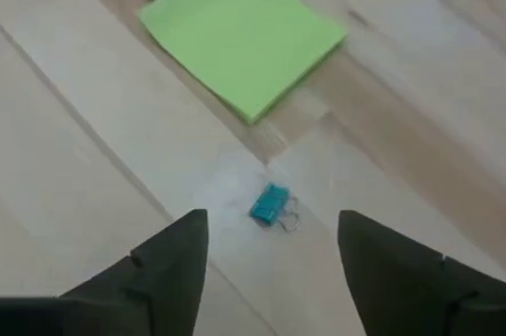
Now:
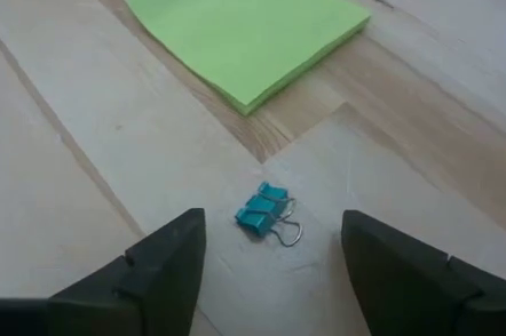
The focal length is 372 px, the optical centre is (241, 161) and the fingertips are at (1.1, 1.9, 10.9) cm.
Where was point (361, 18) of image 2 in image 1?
[339, 37]
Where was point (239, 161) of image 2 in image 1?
[246, 163]
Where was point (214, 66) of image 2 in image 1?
[223, 81]
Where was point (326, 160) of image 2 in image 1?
[315, 162]
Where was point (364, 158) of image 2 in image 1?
[343, 160]
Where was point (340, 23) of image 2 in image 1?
[323, 41]
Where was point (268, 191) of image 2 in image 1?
[274, 191]
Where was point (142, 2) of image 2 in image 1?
[155, 19]
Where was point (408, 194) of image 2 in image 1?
[377, 190]
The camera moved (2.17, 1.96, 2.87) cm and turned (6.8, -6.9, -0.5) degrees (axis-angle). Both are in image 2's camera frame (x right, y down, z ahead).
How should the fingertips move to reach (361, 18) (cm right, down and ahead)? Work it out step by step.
Match in image 1: (339, 37)
Lens distortion: small
With the camera's turn undone = (339, 37) rotated by (-6.8, 6.9, 0.5) degrees = (386, 82)
Shift in y = 82 − 18 = 64 px
Pixels from centre = 82 − 161 = -79 px
Depth = (focal length × move down − pixels from centre × move ahead) ÷ shift = (372 × 1.96 − (-79) × 2.87) ÷ 64 = (729.12 − (-226.73)) ÷ 64 = 955.85 ÷ 64 = 14.9 cm
Right of the camera = (x − centre x) × depth ÷ focal length = (361 − 241) × 14.9 ÷ 372 = 4.8 cm
Down from the camera = (y − centre y) × depth ÷ focal length = (18 − 161) × 14.9 ÷ 372 = -5.7 cm
From the fingertips = (right, down, depth) − fingertips = (4.8, -5.7, 14.9) − (1.1, 1.9, 10.9) = (3.7, -7.6, 4.0) cm
Would closing now pinch that exact spot? no
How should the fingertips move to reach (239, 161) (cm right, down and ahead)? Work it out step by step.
Match in image 1: (246, 163)
Lens distortion: small
With the camera's turn undone = (246, 163) rotated by (-6.8, 6.9, 0.5) degrees = (291, 208)
Shift in x = 291 − 239 = 52 px
Pixels from centre = 291 − 241 = 50 px
Depth = (focal length × move right − pixels from centre × move ahead) ÷ shift = (372 × 2.17 − 50 × 2.87) ÷ 52 = (807.24 − 143.5) ÷ 52 = 663.74 ÷ 52 = 12.8 cm
Right of the camera = (x − centre x) × depth ÷ focal length = (239 − 241) × 12.8 ÷ 372 = -0.1 cm
Down from the camera = (y − centre y) × depth ÷ focal length = (161 − 161) × 12.8 ÷ 372 = 0.0 cm
From the fingertips = (right, down, depth) − fingertips = (-0.1, 0.0, 12.8) − (1.1, 1.9, 10.9) = (-1.2, -1.9, 1.9) cm
Would closing now pinch that exact spot? no
